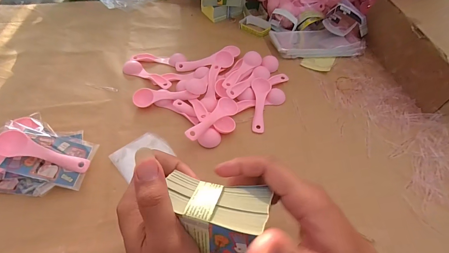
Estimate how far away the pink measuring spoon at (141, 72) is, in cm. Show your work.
Edges: (123, 65), (171, 83)
Actual span across the line of sight: about 9.6 cm
Span in the image = sqrt((171 - 123)^2 + (83 - 65)^2) = 51 px
Focal length: about 240 px
Distance from the camera = focal length * actual span / span in the image = 240 * 9.6 / 51 = 45.2 cm
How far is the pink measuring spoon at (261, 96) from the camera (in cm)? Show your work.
Edges: (261, 77), (261, 133)
Actual span across the line of sight: about 9.8 cm
Span in the image = 133 - 77 = 56 px
Distance from the camera = focal length * actual span / span in the image = 240 * 9.8 / 56 = 42.0 cm
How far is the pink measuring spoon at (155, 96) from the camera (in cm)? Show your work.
Edges: (136, 105), (199, 95)
Actual span across the line of sight: about 11.1 cm
Span in the image = sqrt((199 - 136)^2 + (105 - 95)^2) = 64 px
Distance from the camera = focal length * actual span / span in the image = 240 * 11.1 / 64 = 41.6 cm
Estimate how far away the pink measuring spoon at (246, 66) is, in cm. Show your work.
Edges: (221, 85), (260, 55)
Actual span across the line of sight: about 9.2 cm
Span in the image = sqrt((260 - 221)^2 + (85 - 55)^2) = 49 px
Distance from the camera = focal length * actual span / span in the image = 240 * 9.2 / 49 = 45.1 cm
